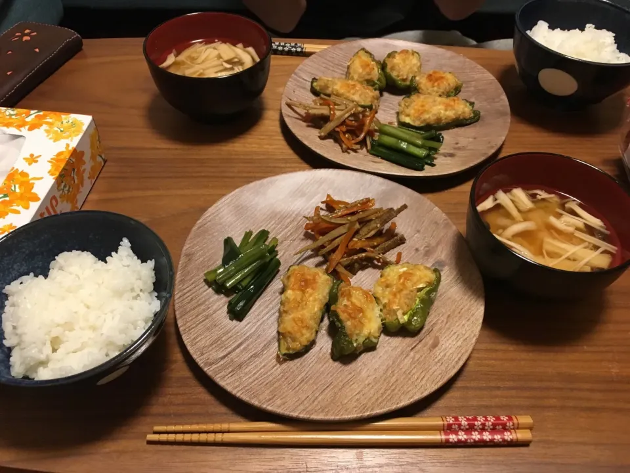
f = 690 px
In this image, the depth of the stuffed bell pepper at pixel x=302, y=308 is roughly 19 in.
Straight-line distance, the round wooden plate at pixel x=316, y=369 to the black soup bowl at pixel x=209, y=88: 11 in.
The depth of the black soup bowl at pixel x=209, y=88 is 24 in.
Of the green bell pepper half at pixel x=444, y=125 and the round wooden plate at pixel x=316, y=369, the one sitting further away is the green bell pepper half.
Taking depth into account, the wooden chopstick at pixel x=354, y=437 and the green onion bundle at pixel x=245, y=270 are 6 in apart.
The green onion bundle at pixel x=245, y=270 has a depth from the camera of 20 in.
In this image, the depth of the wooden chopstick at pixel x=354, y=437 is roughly 18 in.
